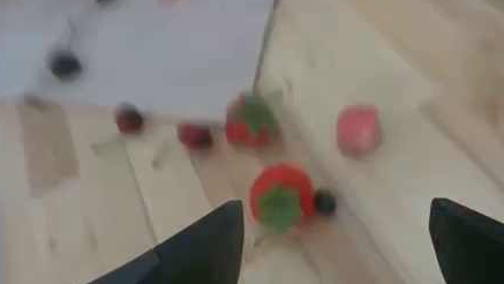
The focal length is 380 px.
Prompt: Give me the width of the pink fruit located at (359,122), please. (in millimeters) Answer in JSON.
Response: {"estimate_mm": 28}

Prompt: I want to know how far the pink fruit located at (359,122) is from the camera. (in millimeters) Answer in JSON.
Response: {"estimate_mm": 237}

